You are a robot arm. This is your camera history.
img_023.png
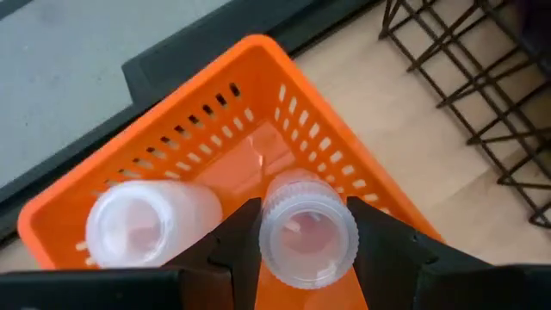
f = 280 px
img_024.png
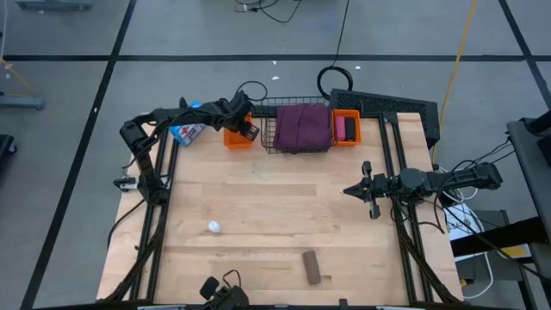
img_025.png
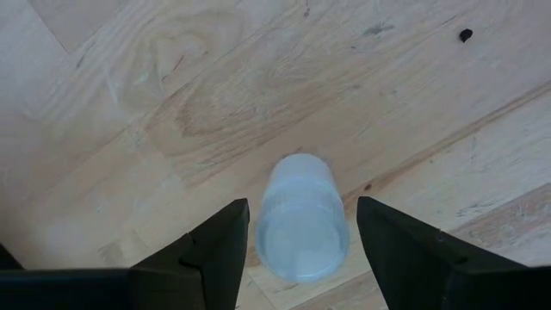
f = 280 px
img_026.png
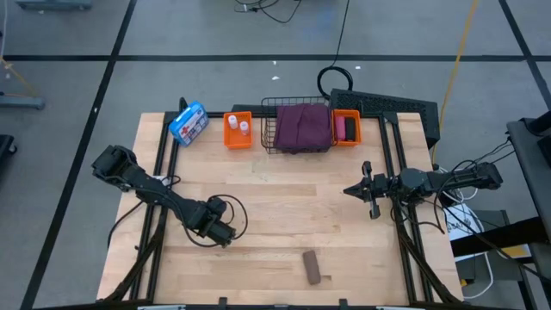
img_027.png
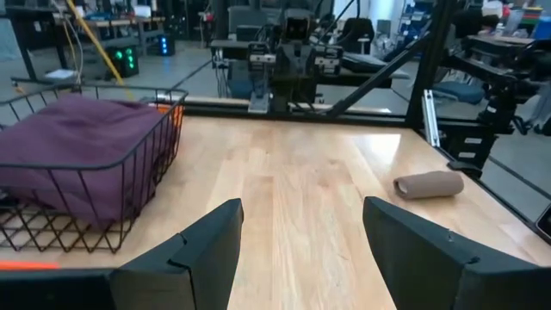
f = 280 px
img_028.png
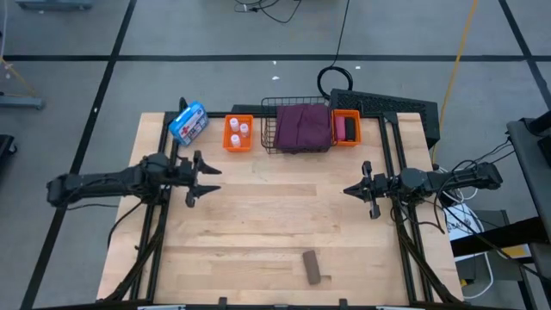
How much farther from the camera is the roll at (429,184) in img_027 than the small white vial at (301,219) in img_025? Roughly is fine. 0.34 metres
